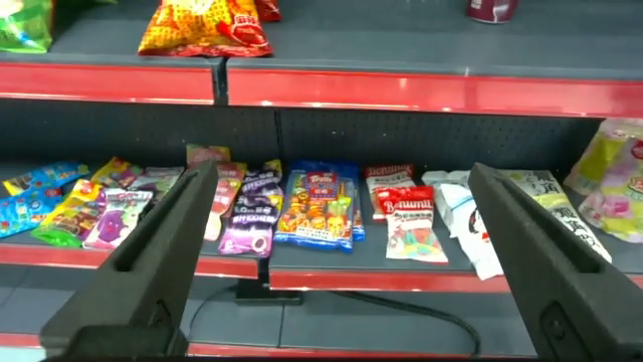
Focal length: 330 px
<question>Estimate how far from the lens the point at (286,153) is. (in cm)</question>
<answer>78.9cm</answer>
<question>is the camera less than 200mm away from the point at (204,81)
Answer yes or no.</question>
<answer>No</answer>
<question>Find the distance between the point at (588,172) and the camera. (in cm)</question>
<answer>71.4cm</answer>
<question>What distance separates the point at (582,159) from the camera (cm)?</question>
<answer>72.4cm</answer>
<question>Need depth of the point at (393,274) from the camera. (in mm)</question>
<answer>624mm</answer>
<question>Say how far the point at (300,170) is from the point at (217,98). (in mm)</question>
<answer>393mm</answer>
